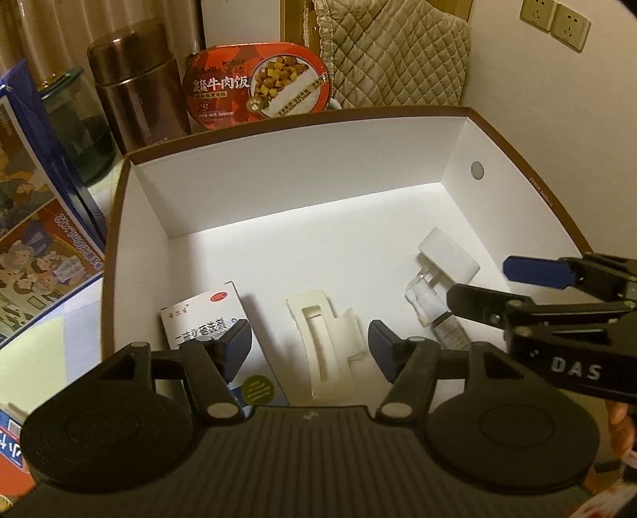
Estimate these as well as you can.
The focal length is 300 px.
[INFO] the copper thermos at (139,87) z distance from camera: 10.7 in.
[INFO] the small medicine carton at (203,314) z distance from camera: 8.1 in.
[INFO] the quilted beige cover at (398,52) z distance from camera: 17.7 in.
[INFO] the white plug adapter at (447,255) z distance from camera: 9.5 in.
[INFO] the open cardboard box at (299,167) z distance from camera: 10.6 in.
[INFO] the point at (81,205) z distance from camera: 8.6 in.
